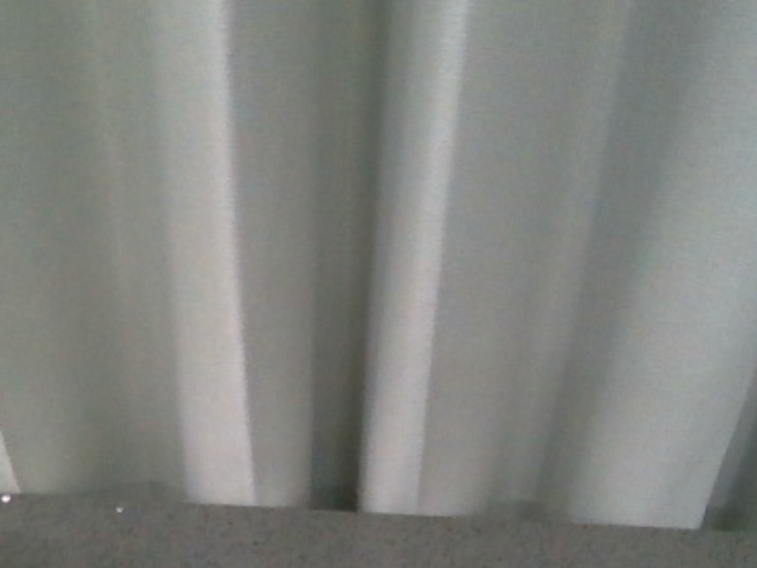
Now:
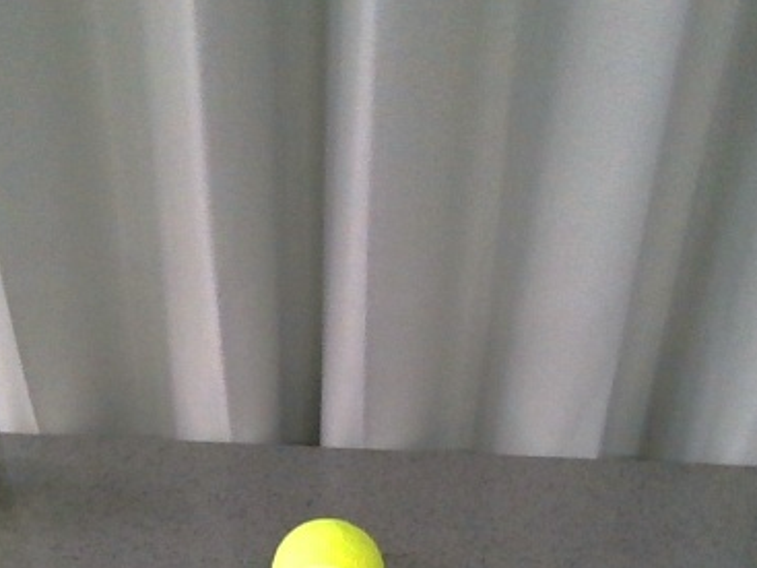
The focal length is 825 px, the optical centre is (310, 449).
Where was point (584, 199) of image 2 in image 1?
[716, 224]
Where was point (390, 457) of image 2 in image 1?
[449, 527]
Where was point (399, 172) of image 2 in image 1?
[483, 188]
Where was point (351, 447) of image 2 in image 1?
[402, 513]
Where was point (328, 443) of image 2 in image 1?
[373, 507]
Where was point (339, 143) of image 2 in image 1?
[406, 150]
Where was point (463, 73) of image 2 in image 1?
[571, 59]
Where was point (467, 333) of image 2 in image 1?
[546, 379]
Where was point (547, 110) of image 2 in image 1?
[677, 109]
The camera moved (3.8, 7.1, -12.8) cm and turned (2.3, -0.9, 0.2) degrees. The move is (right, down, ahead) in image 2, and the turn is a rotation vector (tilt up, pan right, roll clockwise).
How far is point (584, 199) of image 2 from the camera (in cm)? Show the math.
Same point in image 1: (716, 224)
Lens distortion: small
Corrected for the turn = (716, 224) rotated by (-2.3, 0.9, -0.2) degrees = (727, 256)
Parallax in x = 727 - 584 = 143 px
Pixels from centre = 727 - 310 = 417 px
Depth = (focal length * move right - pixels from centre * move ahead) / parallax = (825 * 3.8 - 417 * (-12.8)) / 143 = (3135 - (-5337.6)) / 143 = 8472.6 / 143 = 59.2 cm
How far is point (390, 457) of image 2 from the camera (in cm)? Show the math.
Same point in image 1: (449, 527)
Lens distortion: small
Corrected for the turn = (449, 527) rotated by (-2.3, 0.9, -0.2) degrees = (463, 560)
Parallax in y = 560 - 457 = 103 px
Pixels from centre = 560 - 449 = 111 px
Depth = (focal length * move down - pixels from centre * move ahead) / parallax = (825 * 7.1 - 111 * (-12.8)) / 103 = (5857.5 - (-1420.8)) / 103 = 7278.3 / 103 = 70.7 cm
